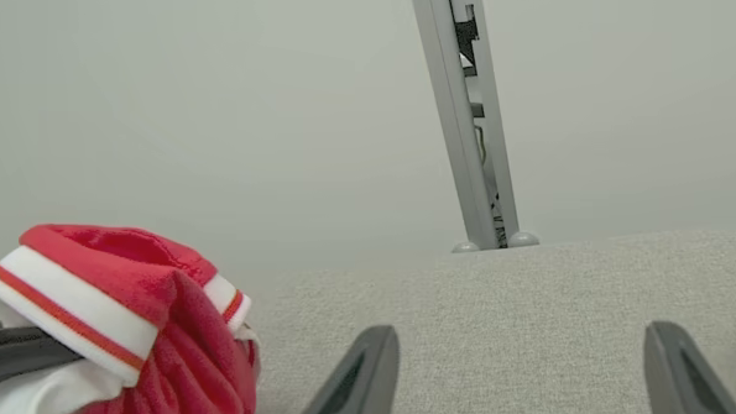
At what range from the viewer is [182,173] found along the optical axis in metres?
0.809

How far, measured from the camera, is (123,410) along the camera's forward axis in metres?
0.202

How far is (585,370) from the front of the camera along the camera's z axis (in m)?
0.268

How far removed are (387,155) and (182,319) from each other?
0.531 m

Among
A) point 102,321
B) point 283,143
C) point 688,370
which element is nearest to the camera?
point 688,370

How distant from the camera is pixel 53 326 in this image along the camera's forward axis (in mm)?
191

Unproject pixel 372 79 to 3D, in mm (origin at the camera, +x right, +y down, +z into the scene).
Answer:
(8, -138, 705)

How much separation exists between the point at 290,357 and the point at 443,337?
8.7cm

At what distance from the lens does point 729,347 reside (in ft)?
0.835

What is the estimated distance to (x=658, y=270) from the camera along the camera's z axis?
34.6 cm

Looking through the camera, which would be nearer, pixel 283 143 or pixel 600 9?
pixel 600 9

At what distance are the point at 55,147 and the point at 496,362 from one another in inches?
27.73

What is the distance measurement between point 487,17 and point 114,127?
1.484 feet

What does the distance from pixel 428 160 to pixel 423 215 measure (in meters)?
0.071

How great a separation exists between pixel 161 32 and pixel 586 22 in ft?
1.490

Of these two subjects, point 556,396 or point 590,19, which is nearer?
point 556,396

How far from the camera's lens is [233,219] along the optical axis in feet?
2.683

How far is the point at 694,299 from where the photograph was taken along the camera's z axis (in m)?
0.300

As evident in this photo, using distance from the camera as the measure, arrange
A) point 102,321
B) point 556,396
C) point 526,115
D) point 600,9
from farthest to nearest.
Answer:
point 526,115
point 600,9
point 556,396
point 102,321

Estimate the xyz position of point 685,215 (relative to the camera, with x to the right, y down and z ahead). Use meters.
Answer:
(0.373, 0.005, 0.670)

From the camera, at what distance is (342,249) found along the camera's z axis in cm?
79.6

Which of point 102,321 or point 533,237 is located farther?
point 533,237

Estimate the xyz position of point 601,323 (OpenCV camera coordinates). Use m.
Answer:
(0.121, 0.060, 0.301)
